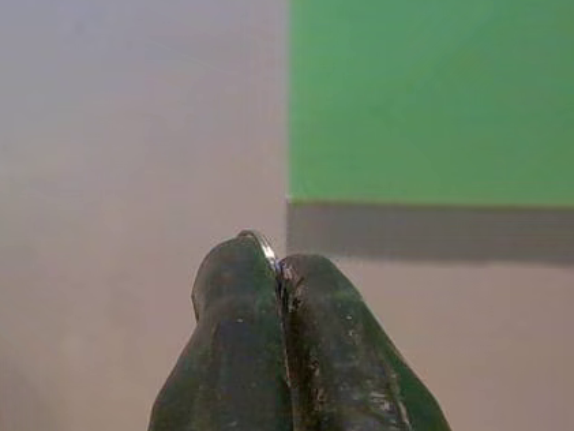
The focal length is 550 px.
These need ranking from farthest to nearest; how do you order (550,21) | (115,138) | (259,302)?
(115,138) > (550,21) > (259,302)

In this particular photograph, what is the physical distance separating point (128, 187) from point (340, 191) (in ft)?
0.610

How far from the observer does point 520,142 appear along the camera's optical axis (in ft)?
1.431

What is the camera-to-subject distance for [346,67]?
1.353 feet

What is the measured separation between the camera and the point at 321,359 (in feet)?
0.215

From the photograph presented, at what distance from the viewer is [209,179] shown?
474 millimetres

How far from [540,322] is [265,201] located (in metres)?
0.279

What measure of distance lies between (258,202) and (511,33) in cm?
22.6

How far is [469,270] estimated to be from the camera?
50.2 cm

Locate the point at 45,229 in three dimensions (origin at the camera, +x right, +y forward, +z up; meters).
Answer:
(-0.233, 0.510, -0.014)

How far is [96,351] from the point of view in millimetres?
579

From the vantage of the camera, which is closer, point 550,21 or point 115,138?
point 550,21

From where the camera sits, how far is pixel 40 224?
1.667 feet

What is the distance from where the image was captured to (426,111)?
0.425 m

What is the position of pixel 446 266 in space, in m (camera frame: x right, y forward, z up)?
(0.139, 0.501, -0.046)

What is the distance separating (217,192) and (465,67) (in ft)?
0.709

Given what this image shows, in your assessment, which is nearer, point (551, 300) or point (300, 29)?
point (300, 29)

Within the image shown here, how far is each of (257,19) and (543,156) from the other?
9.42 inches

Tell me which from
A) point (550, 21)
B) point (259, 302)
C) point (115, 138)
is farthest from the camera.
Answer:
point (115, 138)

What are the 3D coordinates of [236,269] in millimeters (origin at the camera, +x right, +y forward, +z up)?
(-7, 79, -8)

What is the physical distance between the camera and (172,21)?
0.415 metres

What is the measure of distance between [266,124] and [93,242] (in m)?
0.207
